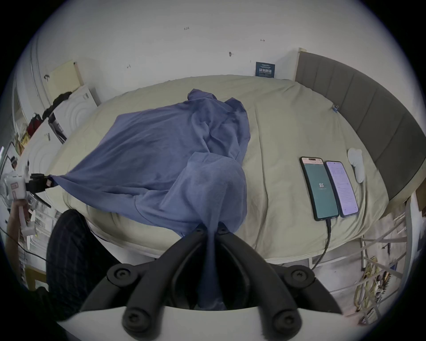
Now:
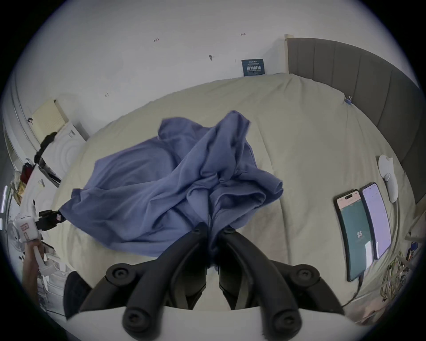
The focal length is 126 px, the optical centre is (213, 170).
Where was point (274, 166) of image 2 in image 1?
[260, 131]
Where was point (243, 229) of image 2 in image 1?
[237, 156]
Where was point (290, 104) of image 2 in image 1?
[283, 102]
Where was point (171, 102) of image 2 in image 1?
[190, 84]
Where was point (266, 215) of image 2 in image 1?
[251, 152]
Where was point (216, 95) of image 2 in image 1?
[229, 86]
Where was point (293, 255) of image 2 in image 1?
[267, 176]
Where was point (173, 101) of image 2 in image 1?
[193, 83]
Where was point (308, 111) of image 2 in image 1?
[295, 108]
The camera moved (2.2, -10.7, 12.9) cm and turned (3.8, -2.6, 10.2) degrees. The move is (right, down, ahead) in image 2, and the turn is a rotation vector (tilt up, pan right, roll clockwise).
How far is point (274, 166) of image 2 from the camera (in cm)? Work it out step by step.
Match in image 1: (260, 131)
Lens distortion: too large to triangulate
Depth ≈ 21.0 cm
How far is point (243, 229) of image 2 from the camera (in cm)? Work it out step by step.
Match in image 1: (237, 156)
Lens distortion: too large to triangulate
Depth ≈ 16.0 cm
